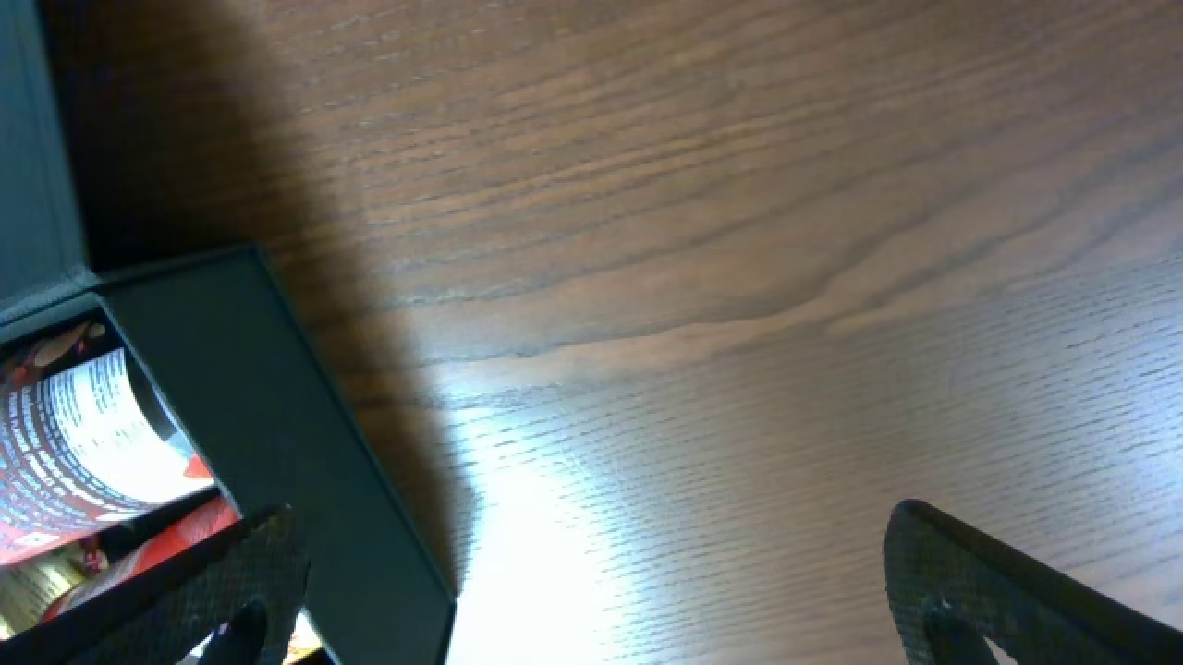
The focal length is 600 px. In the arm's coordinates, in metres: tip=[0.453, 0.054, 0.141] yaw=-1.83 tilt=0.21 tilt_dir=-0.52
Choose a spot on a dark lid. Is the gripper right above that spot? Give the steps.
Dark lid: pixel (47, 274)
Where the gripper would land: (567, 331)
Error right in the picture ≈ -0.132 m
Error up in the picture ≈ 0.034 m
Picture right, in the arm's axes = (cos(yaw), sin(yaw)) = (cos(-1.83), sin(-1.83)) = (-0.256, -0.967)
Picture up, in the arm's axes = (-sin(yaw), cos(yaw)) = (0.967, -0.256)
Move = error right * picture right + error up * picture up = -0.132 * (-0.256, -0.967) + 0.034 * (0.967, -0.256) = (0.067, 0.119) m
Target = tip + move = (0.453, 0.054) + (0.067, 0.119) = (0.520, 0.173) m
Distance to move = sqrt(0.067^2 + 0.119^2) = 0.137 m
Lined up (within 0.02 m)? 0.137 >= 0.02, so no
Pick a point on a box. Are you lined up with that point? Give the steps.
Box: pixel (198, 314)
Where the gripper would land: (567, 331)
Error right in the picture ≈ -0.115 m
Error up in the picture ≈ 0.018 m
Picture right, in the arm's axes = (cos(yaw), sin(yaw)) = (cos(-1.83), sin(-1.83)) = (-0.256, -0.967)
Picture up, in the arm's axes = (-sin(yaw), cos(yaw)) = (0.967, -0.256)
Move = error right * picture right + error up * picture up = -0.115 * (-0.256, -0.967) + 0.018 * (0.967, -0.256) = (0.047, 0.107) m
Target = tip + move = (0.453, 0.054) + (0.047, 0.107) = (0.500, 0.161) m
Distance to move = sqrt(0.047^2 + 0.107^2) = 0.117 m
Lined up (within 0.02 m)? 0.117 >= 0.02, so no
